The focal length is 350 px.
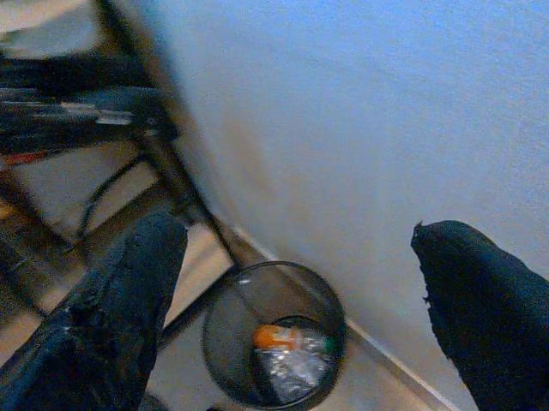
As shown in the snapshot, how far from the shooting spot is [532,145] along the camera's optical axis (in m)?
0.207

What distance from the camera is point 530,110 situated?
0.639 feet

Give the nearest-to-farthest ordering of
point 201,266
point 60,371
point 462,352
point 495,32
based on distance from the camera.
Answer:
point 60,371 → point 462,352 → point 495,32 → point 201,266

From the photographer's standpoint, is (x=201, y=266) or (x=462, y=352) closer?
(x=462, y=352)

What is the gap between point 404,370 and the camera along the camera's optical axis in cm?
68.4

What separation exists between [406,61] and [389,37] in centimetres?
1.9

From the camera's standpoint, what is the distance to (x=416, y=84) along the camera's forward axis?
0.242 meters

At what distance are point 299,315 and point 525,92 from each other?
0.683 meters

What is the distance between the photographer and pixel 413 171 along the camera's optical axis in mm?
301

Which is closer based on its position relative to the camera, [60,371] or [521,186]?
[60,371]

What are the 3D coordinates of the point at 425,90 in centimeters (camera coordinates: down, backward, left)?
(-7.7, -23.9, -10.4)

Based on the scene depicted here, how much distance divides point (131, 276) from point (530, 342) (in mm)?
76

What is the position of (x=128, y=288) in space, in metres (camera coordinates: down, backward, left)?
(0.018, -0.070, 0.030)

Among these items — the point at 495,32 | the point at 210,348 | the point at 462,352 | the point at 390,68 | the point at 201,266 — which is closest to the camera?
the point at 462,352

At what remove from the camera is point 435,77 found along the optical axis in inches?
8.94

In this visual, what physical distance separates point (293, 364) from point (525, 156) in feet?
2.164

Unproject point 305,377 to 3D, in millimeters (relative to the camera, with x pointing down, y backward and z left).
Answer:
(364, -717, -64)

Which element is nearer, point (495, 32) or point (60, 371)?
point (60, 371)

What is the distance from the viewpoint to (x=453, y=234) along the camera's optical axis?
0.284 ft

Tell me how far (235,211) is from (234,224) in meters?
0.093

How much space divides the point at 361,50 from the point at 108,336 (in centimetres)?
25.8

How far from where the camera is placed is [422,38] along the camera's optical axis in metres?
0.216

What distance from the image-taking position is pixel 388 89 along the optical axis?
26.4 cm
